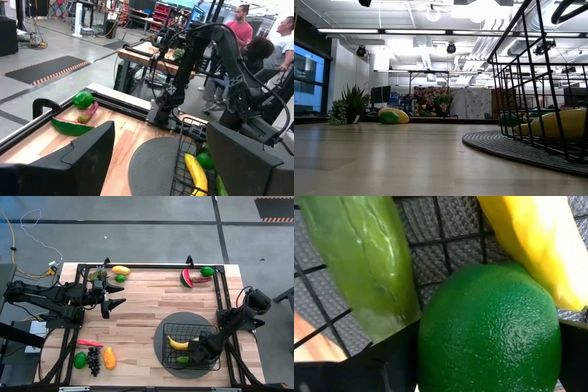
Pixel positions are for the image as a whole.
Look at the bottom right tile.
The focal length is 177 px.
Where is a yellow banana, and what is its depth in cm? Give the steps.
Location: (535, 242)
Endpoints: (515, 259), (577, 229)
Size in pixels = √((577 - 515)² + (259 - 229)²) = 69 px
True size ≈ 3.4 cm
Distance from the camera = focal length × true size / size in pixels = 177 × 3.4 / 69 = 8.7 cm
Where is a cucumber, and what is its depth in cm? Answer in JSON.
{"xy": [361, 261], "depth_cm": 9.1}
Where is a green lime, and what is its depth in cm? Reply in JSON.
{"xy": [488, 329], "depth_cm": 6.7}
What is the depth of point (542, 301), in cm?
7.5
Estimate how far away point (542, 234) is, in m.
0.08
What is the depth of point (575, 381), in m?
0.07
